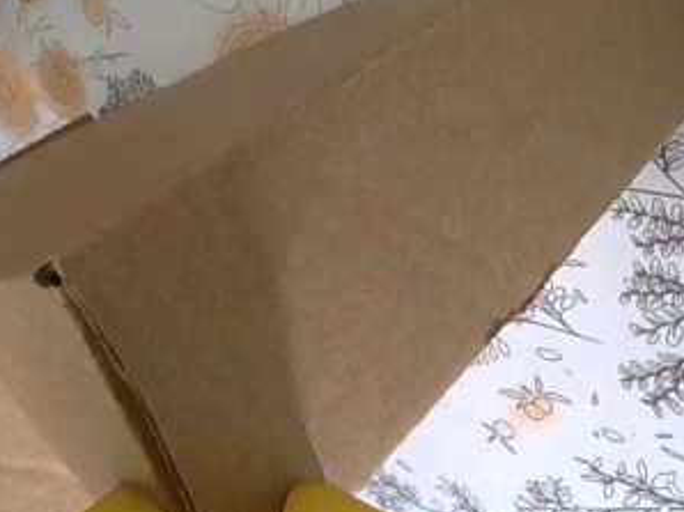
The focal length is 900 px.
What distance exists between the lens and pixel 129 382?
0.080 meters

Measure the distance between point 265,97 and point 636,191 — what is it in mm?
112

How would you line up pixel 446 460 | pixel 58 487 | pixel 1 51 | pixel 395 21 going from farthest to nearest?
1. pixel 1 51
2. pixel 446 460
3. pixel 395 21
4. pixel 58 487

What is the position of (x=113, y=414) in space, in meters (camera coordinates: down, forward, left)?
(0.015, 0.082, 0.021)

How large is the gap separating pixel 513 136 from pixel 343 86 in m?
0.033

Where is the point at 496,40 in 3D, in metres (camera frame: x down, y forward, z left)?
(-0.029, 0.122, -0.020)

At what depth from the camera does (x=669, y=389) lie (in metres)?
0.213

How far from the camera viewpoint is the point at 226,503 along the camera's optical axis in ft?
0.289

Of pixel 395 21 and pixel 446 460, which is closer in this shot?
pixel 395 21

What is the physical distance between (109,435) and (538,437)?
0.578 feet

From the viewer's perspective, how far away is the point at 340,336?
0.330ft

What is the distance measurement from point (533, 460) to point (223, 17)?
147 mm

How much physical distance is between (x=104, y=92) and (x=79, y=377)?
23.9cm

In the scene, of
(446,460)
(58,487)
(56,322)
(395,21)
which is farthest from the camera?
(446,460)

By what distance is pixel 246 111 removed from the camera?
0.351 ft

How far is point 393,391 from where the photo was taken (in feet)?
0.352

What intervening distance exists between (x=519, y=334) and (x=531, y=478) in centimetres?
4.4

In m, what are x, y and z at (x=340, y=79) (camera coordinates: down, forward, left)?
(-0.020, 0.101, 0.000)

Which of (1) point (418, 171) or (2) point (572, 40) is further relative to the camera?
(2) point (572, 40)

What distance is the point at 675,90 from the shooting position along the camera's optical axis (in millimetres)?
161

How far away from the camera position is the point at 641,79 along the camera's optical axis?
0.152 m

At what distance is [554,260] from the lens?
5.24 inches

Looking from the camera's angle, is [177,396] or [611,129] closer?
[177,396]
